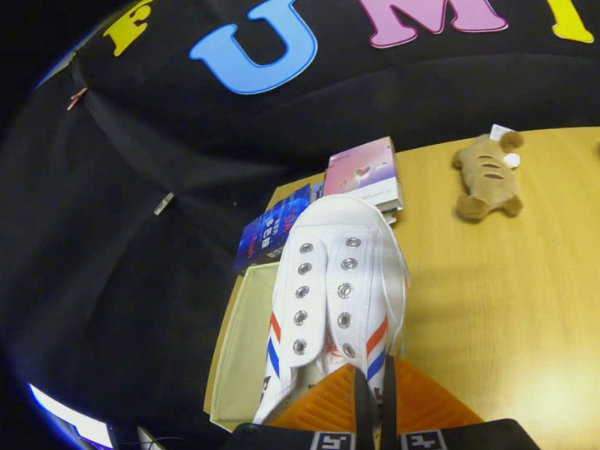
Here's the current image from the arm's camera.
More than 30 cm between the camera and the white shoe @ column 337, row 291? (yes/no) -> No.
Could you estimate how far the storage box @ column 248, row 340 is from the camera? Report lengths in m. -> That's 0.36 m.
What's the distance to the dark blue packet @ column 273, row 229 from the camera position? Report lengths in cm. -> It's roughly 65 cm from the lens.
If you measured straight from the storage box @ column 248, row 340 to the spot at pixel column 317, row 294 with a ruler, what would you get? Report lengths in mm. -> About 272 mm.
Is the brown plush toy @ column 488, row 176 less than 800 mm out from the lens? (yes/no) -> Yes.
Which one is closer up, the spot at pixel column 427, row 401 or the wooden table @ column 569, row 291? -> The spot at pixel column 427, row 401 is closer to the camera.
